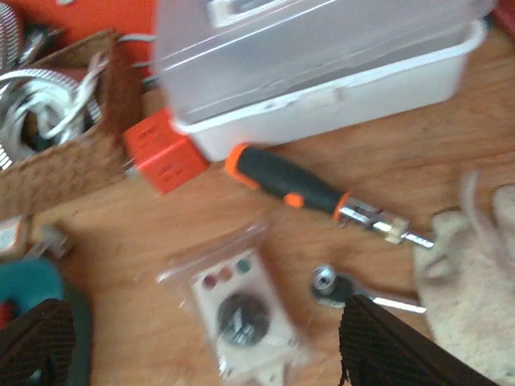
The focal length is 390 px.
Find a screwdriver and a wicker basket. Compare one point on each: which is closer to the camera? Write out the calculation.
Screwdriver: pixel (262, 170), depth ≈ 35.1 cm
Wicker basket: pixel (71, 170), depth ≈ 41.1 cm
Comparison: 35.1 < 41.1
Closer: screwdriver
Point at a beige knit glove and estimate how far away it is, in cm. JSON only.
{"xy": [470, 277], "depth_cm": 24.9}
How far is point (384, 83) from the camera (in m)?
0.33
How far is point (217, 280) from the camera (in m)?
0.31
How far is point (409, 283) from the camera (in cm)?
29.2
